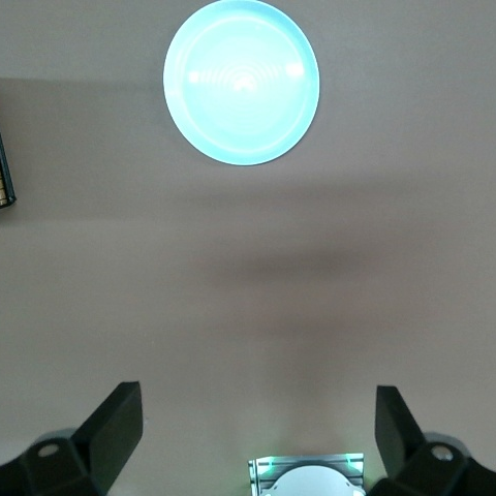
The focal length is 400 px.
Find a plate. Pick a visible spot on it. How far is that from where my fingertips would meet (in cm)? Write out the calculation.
Where the fingertips would meet: at (262, 395), depth ≈ 16.4 cm
Plate: at (241, 67), depth ≈ 48.3 cm
Forward = object depth − fingertip depth = 48.3 − 16.4 = 31.9 cm
Right of the fingertips ≈ -4.7 cm
Down from the fingertips ≈ -28.1 cm
Distance = √(forward² + right² + down²) = √(31.9² + (-4.7)² + (-28.1)²) = 42.8 cm
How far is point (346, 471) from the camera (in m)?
0.690
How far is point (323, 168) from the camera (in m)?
0.525
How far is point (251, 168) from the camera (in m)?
0.524
